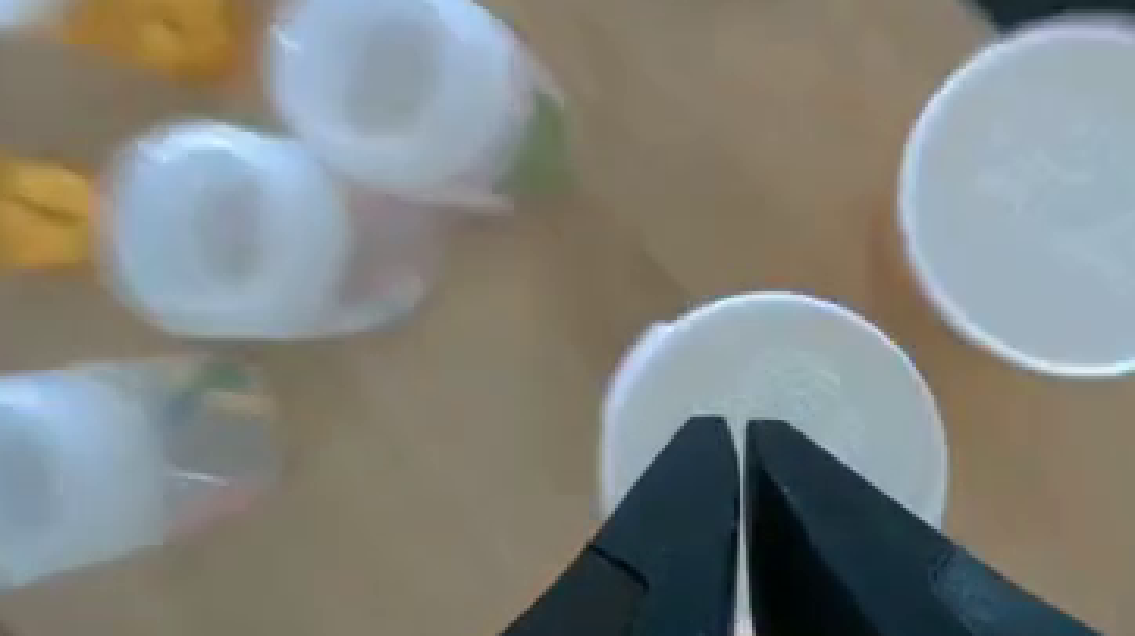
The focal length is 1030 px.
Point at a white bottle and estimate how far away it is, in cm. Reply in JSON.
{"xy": [258, 249], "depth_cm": 15.4}
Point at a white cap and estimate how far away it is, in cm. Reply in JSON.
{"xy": [1092, 186], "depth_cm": 13.2}
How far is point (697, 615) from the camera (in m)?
0.066
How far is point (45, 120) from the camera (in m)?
0.218
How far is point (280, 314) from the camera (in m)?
0.153
